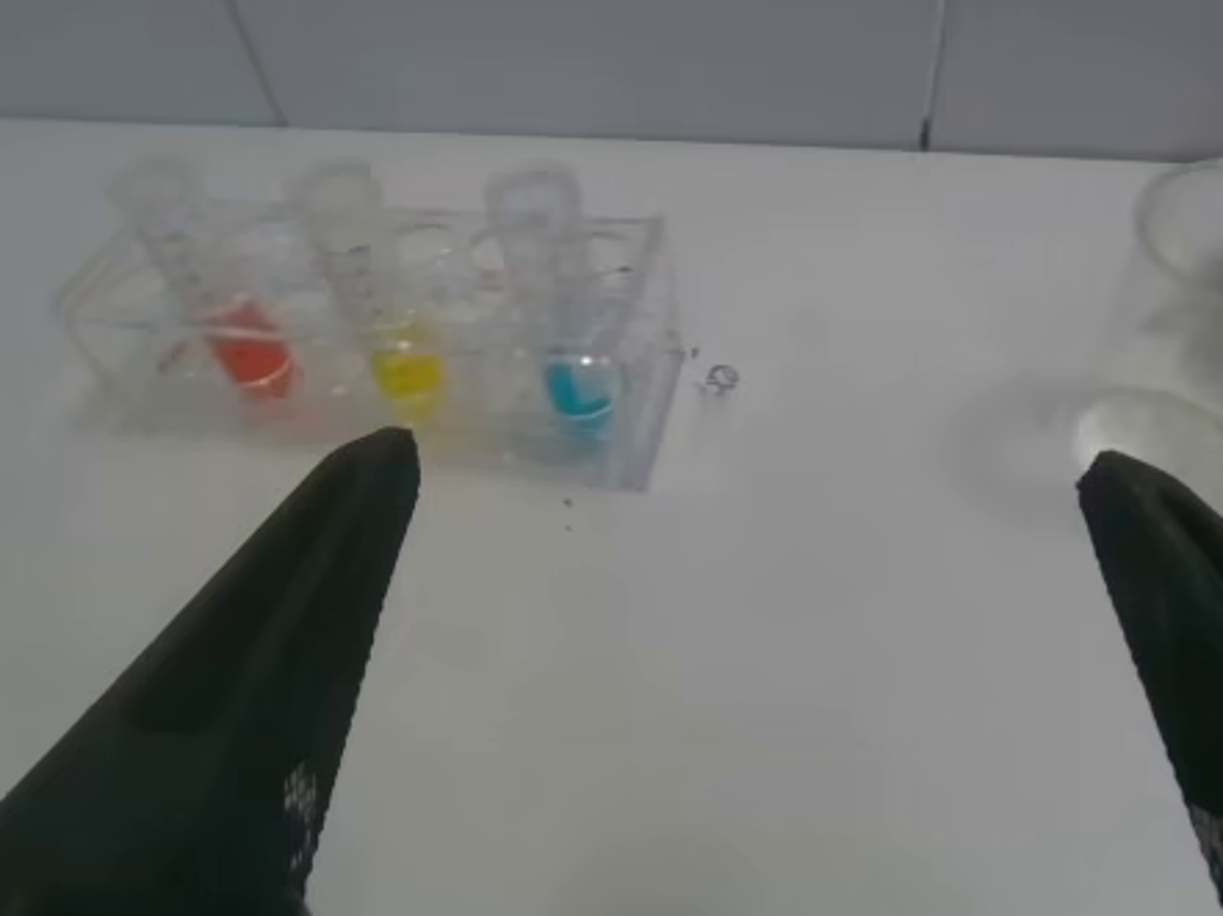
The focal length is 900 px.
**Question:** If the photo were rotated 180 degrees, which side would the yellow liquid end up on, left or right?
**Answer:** right

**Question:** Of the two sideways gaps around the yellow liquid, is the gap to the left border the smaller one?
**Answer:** yes

